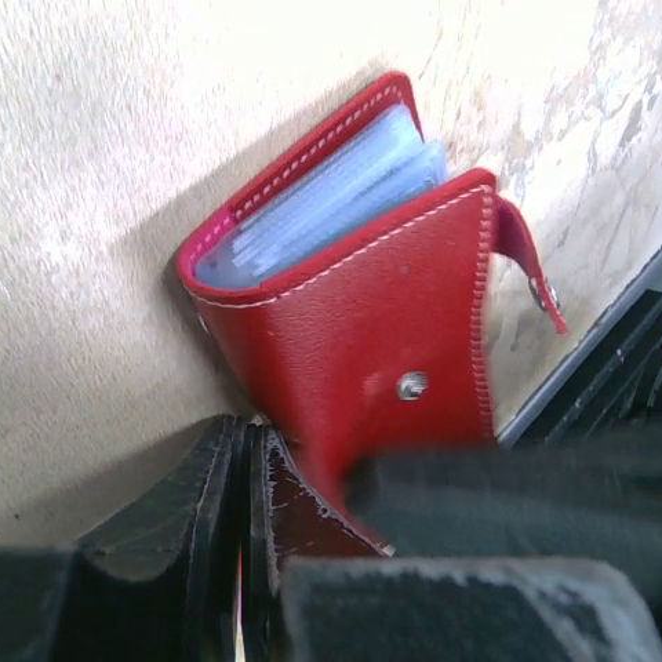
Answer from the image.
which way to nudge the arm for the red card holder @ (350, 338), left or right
Right for the red card holder @ (350, 338).

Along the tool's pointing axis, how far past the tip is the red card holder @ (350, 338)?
0.008 metres forward.

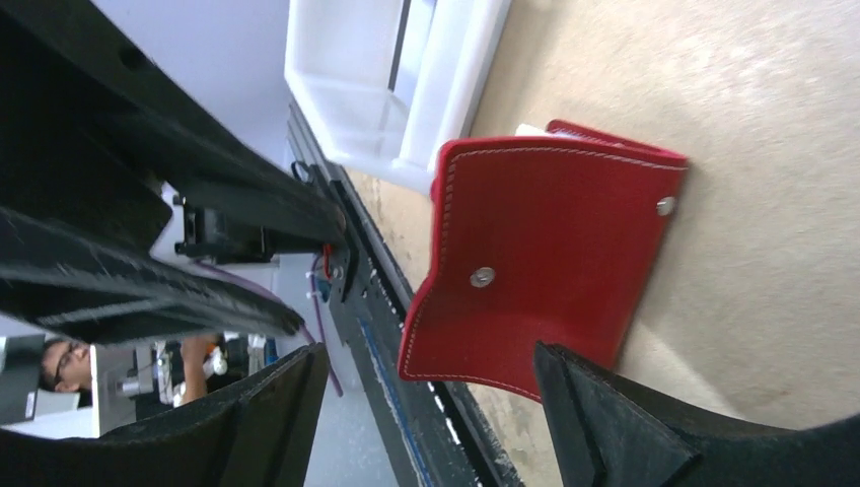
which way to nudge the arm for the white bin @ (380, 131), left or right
Left for the white bin @ (380, 131).

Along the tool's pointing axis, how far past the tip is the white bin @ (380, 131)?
0.170 metres forward.

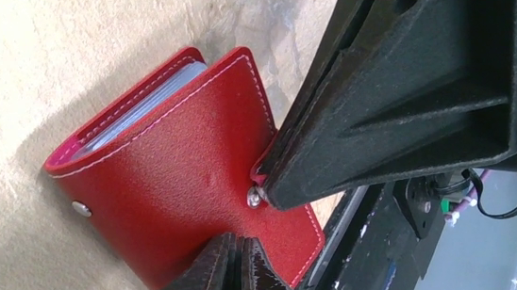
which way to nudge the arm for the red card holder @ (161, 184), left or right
Left for the red card holder @ (161, 184).

